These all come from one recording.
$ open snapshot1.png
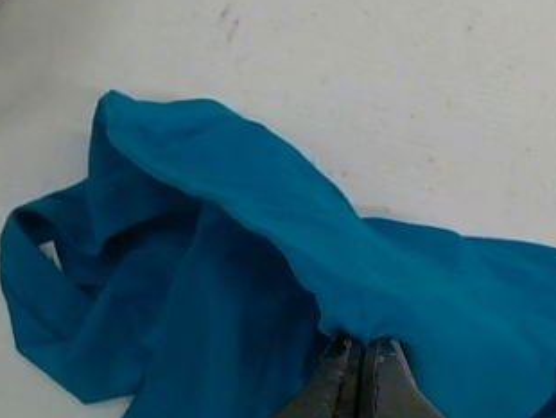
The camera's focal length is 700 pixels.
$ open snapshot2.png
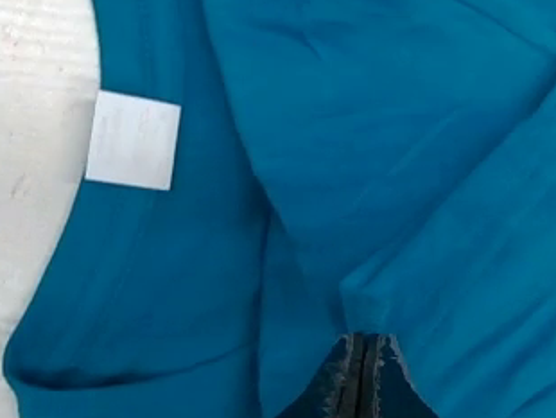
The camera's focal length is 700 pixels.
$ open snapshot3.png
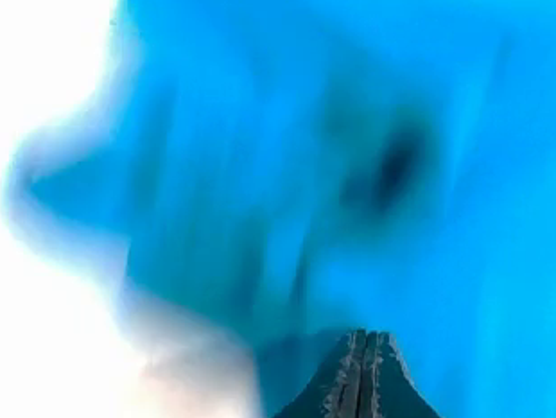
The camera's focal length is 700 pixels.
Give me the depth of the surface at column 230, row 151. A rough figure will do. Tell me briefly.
Maybe 15 centimetres.
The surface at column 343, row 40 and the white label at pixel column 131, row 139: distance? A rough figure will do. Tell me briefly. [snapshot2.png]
roughly 8 centimetres
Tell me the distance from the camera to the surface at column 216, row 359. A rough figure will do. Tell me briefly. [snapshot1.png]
Maybe 31 centimetres.
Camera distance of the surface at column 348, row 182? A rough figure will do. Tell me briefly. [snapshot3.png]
Approximately 15 centimetres.
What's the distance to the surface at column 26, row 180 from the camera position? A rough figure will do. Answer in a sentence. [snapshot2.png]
The camera is 22 centimetres from the surface at column 26, row 180.
